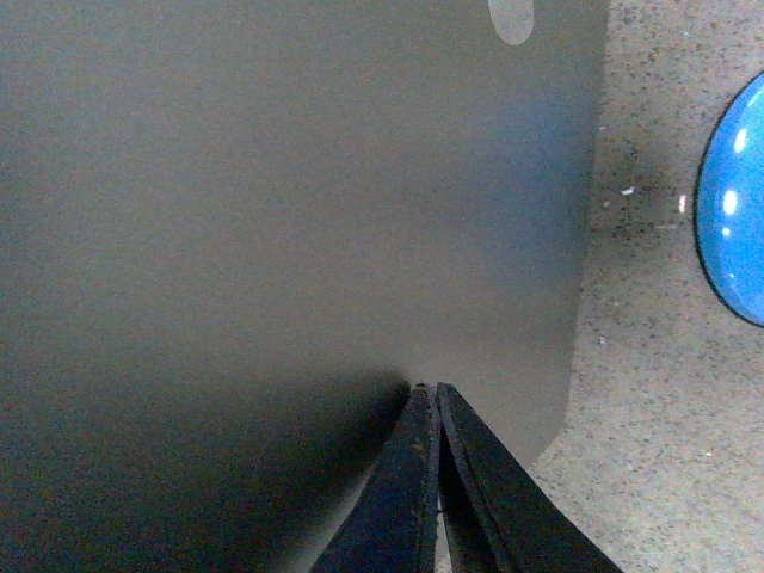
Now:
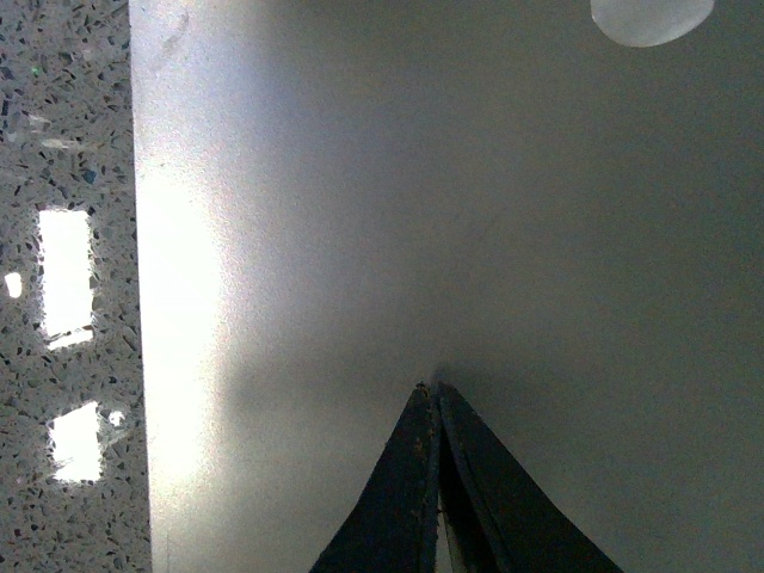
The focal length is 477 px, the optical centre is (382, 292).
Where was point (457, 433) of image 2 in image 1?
on the gripper
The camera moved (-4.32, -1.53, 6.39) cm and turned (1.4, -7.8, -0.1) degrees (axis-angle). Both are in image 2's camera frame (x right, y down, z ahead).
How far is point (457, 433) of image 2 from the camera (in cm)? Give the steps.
In image 1: it moves with the camera, so can't triangulate
Depth ≈ 8.0 cm
